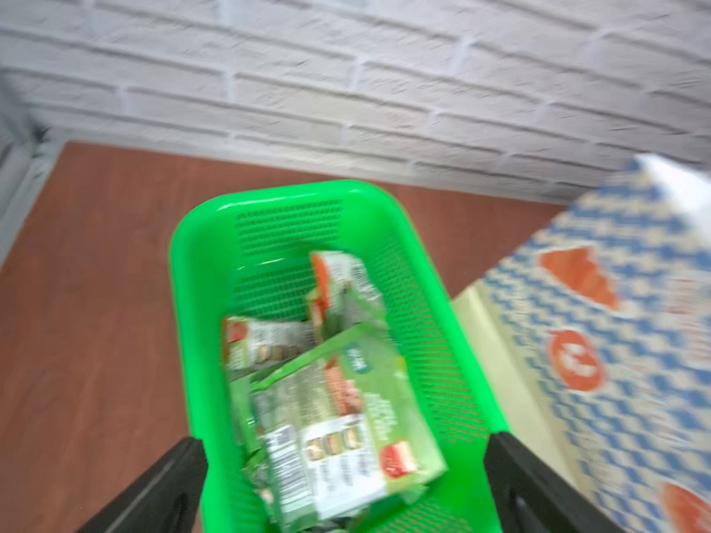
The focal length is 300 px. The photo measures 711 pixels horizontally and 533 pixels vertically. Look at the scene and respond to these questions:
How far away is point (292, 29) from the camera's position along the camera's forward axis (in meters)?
0.374

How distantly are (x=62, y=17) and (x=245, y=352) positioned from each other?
0.422m

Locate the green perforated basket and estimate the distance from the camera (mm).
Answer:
(186,322), 254 mm

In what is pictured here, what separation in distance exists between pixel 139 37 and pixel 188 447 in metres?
0.480

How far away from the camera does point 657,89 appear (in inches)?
17.52

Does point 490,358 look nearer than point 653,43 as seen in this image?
Yes

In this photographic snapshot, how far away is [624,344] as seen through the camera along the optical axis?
205 millimetres

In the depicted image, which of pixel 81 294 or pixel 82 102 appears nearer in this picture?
pixel 81 294

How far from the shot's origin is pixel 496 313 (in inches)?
12.92

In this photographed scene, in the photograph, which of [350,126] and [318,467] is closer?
[318,467]

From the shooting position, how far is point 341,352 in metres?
0.286

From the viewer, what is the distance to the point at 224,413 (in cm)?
26.6

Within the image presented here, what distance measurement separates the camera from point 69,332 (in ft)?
1.029

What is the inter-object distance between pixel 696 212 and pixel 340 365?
0.872ft

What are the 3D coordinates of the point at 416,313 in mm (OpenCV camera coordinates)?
(71, 53, 355)

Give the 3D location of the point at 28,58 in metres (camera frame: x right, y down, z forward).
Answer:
(-0.413, -0.247, 0.373)

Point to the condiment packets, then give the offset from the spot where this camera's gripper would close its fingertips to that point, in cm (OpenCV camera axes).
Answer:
[335, 415], offset (-1.6, 7.2, 17.0)

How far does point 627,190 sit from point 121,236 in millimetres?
508

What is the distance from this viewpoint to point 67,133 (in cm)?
42.0
